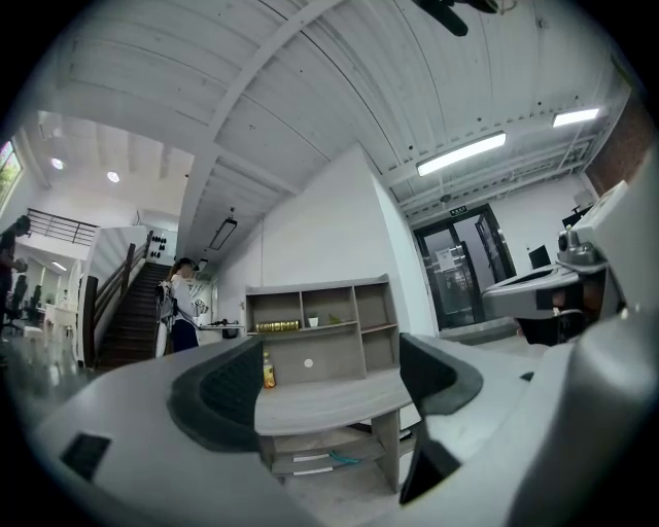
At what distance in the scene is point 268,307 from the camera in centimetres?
89.8

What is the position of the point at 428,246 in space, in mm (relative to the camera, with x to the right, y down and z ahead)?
(2226, -357, 3225)

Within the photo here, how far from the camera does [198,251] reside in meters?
3.367

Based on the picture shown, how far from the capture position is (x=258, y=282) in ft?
7.511

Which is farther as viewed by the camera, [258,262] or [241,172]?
[258,262]

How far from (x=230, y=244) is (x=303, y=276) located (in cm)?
281.2

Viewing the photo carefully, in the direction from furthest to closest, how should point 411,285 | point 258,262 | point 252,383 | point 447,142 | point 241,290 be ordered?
point 241,290 > point 258,262 > point 447,142 > point 411,285 > point 252,383

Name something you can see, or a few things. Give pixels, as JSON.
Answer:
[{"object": "person", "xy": [183, 304]}]

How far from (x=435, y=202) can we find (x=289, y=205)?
9.385 feet

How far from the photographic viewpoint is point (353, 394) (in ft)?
1.884

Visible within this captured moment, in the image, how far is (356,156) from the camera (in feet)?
4.892

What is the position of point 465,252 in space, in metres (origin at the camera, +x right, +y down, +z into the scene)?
(2.873, -0.200, 2.722)

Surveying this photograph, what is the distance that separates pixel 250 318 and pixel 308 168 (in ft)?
6.131

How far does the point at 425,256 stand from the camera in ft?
10.604

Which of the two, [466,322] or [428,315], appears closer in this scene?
[428,315]

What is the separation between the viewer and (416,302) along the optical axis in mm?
1321

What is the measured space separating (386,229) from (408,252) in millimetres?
658

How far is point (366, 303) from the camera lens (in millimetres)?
996
